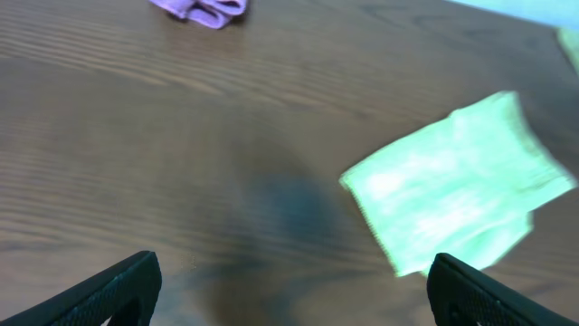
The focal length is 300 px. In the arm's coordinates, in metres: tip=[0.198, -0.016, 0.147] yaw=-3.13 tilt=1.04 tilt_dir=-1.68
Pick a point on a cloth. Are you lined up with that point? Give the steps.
Cloth: at (449, 188)
Spot straight below the gripper: (247, 314)
Gap right in the image ≈ 0.204 m
Gap up in the image ≈ 0.126 m
Image right, in the arm's axes = (cos(yaw), sin(yaw)) = (cos(-3.13), sin(-3.13)) = (-1.000, -0.012)
Image up, in the arm's axes = (-sin(yaw), cos(yaw)) = (0.012, -1.000)
Move = gap right * image right + gap up * image up = 0.204 * (-1.000, -0.012) + 0.126 * (0.012, -1.000) = (-0.202, -0.128) m
New position = tip + move = (0.198, -0.016) + (-0.202, -0.128) = (-0.004, -0.144) m
Length of the move = sqrt((-0.202)^2 + (-0.128)^2) = 0.239 m
Lined up (within 0.02 m)? 0.239 >= 0.02, so no
